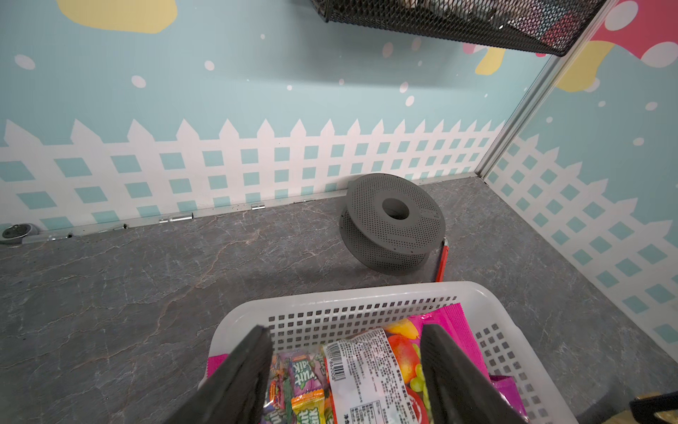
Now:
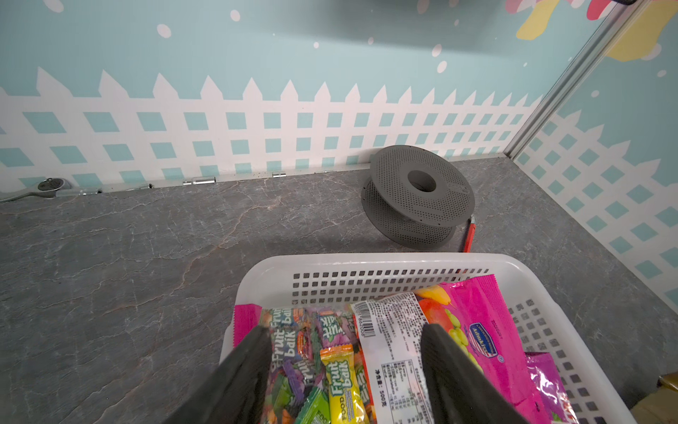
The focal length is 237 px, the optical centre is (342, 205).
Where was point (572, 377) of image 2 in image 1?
[533, 399]
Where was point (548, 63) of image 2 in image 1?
[506, 93]
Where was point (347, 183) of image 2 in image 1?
[325, 212]
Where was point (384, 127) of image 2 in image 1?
[359, 156]
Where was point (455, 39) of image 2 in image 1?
[420, 77]
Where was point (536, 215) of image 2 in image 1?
[505, 232]
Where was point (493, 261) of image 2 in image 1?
[460, 289]
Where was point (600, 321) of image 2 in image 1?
[565, 334]
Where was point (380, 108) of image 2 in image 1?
[355, 139]
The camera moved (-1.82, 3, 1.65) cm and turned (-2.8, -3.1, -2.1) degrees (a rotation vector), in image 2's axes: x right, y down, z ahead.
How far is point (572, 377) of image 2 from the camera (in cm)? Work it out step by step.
Match in image 1: (533, 399)
Lens distortion: small, but non-square pixels can throw off triangulation
Estimated depth ~ 24.2 cm
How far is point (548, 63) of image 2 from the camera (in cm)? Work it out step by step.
Match in image 1: (506, 93)
Lens distortion: small, but non-square pixels can throw off triangulation
Estimated depth ~ 56.0 cm
